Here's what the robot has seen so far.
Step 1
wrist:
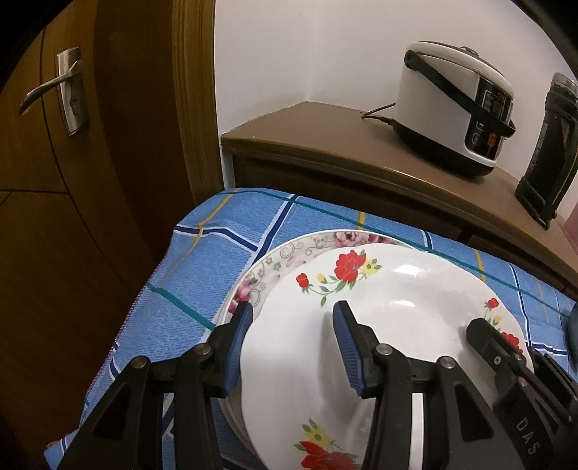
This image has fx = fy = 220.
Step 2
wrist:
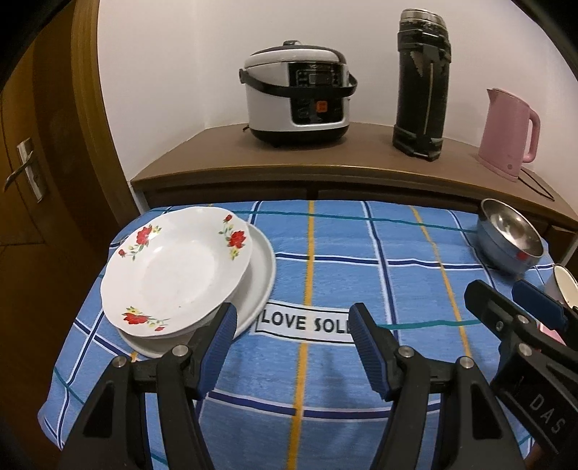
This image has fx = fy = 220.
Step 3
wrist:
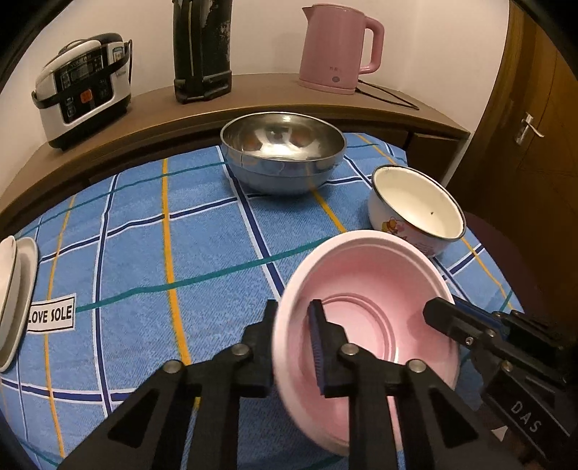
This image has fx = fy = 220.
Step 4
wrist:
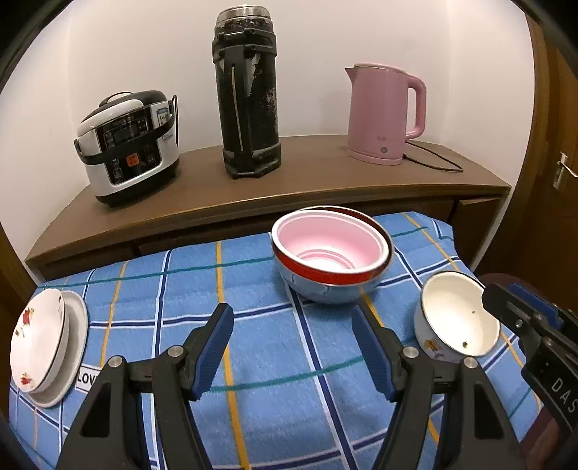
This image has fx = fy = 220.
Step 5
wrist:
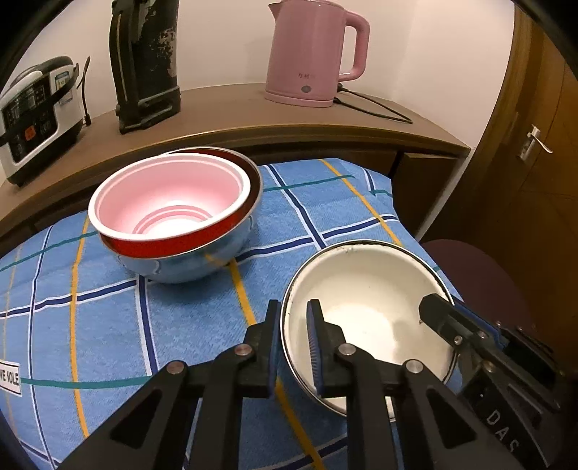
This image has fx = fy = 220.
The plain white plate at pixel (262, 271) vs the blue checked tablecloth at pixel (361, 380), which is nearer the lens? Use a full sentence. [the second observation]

Comparing the plain white plate at pixel (262, 271) with the blue checked tablecloth at pixel (361, 380), the nearer to the camera is the blue checked tablecloth.

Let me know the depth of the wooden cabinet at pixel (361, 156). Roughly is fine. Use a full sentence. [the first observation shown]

The distance from the camera to the wooden cabinet at pixel (361, 156) is 25 cm.

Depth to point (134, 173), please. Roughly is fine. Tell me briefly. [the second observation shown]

The camera sees point (134, 173) at a depth of 37 cm.

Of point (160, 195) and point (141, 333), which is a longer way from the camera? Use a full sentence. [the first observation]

Comparing point (160, 195) with point (141, 333), the object at greater depth is point (160, 195).

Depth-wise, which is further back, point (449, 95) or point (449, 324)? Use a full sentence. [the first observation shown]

In terms of distance to the camera, between point (449, 95) and point (449, 324) the larger belongs to point (449, 95).

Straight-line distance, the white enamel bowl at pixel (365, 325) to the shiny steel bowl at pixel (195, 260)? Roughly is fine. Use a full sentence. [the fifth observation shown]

The direct distance between the white enamel bowl at pixel (365, 325) and the shiny steel bowl at pixel (195, 260) works out to 12 cm.

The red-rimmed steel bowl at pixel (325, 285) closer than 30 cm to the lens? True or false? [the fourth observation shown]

True.

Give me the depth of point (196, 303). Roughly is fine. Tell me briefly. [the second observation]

The camera is separated from point (196, 303) by 19 cm.

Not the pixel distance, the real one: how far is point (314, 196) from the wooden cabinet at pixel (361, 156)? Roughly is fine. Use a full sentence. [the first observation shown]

A straight line from point (314, 196) to the wooden cabinet at pixel (361, 156) would be 9 cm long.

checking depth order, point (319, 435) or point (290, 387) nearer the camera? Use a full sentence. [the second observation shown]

In the depth comparison of point (319, 435) and point (290, 387), the closer one is point (319, 435).

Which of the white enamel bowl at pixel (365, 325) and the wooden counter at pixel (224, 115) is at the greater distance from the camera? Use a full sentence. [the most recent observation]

Between the white enamel bowl at pixel (365, 325) and the wooden counter at pixel (224, 115), the greater distance from the camera belongs to the wooden counter.

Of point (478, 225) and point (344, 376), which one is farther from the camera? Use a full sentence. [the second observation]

From the camera's viewpoint, the farther of point (344, 376) and point (478, 225) is point (478, 225).

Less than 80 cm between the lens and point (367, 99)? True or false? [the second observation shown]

True.

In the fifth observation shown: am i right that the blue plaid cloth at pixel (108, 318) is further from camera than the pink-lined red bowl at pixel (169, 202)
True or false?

False.

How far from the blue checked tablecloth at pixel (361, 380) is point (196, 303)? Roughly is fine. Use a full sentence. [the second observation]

A string stretched from point (196, 303) to the blue checked tablecloth at pixel (361, 380) would measure 16 cm.

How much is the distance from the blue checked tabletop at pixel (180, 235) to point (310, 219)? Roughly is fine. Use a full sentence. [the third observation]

Between the blue checked tabletop at pixel (180, 235) and point (310, 219), the distance is 12 cm.

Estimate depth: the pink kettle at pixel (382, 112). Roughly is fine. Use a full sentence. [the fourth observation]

From the look of it, the pink kettle at pixel (382, 112) is 38 cm from the camera.

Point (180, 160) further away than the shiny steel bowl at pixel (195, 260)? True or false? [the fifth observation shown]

True.

